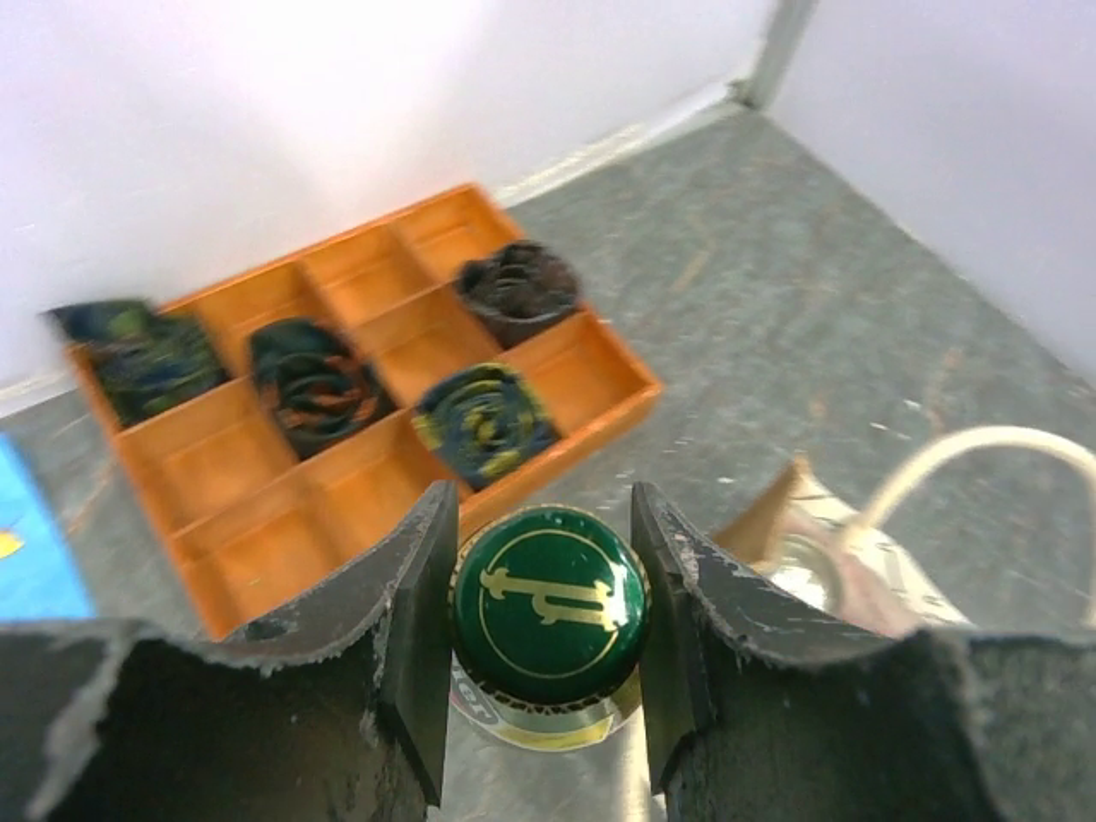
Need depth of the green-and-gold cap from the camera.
About 10.0 cm.
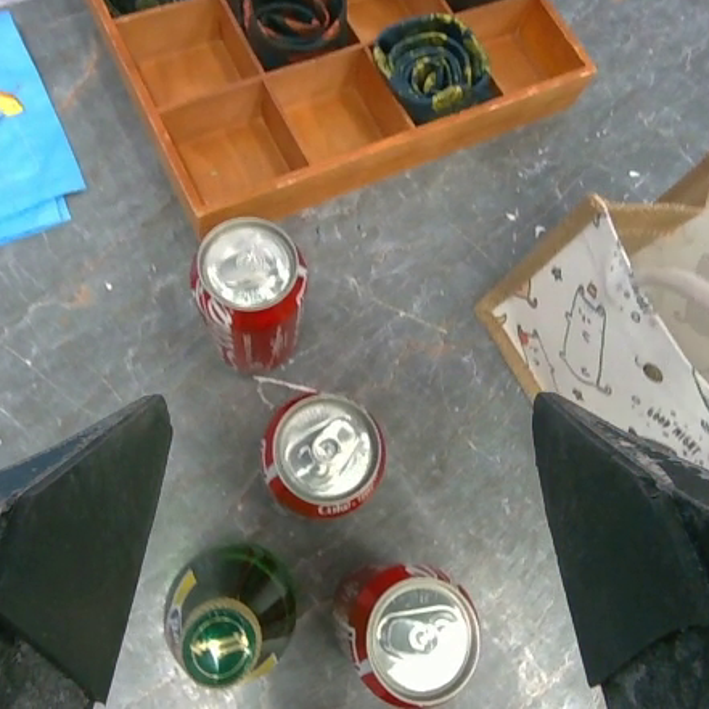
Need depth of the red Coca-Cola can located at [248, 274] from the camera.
About 33.6 cm.
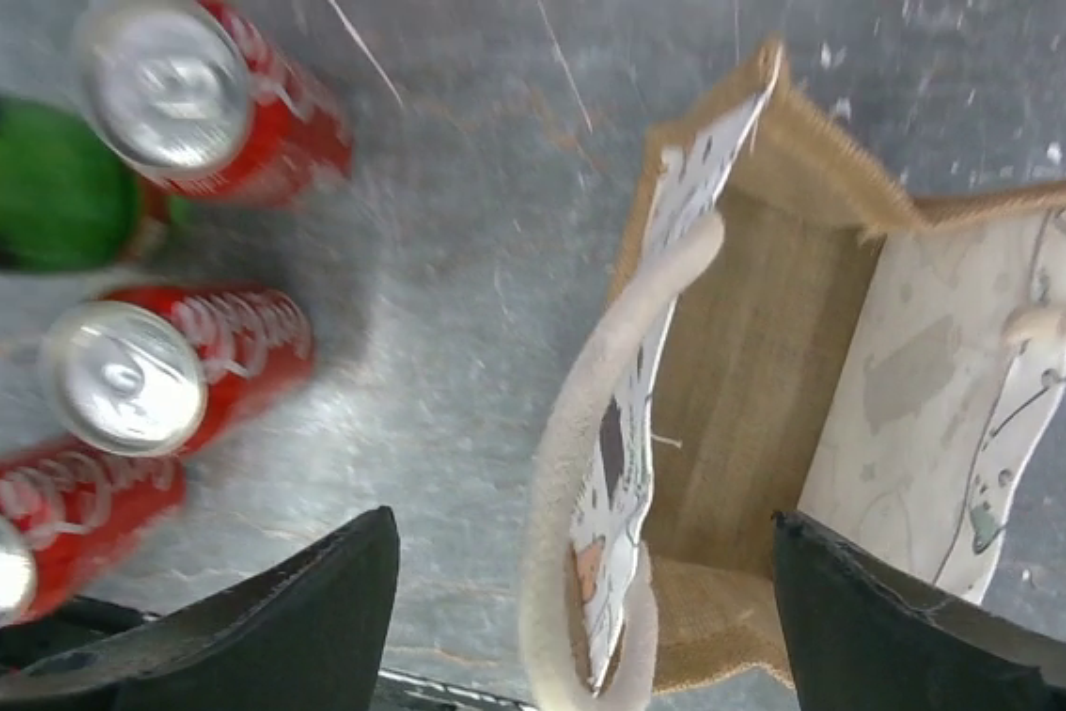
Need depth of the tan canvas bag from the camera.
About 36.7 cm.
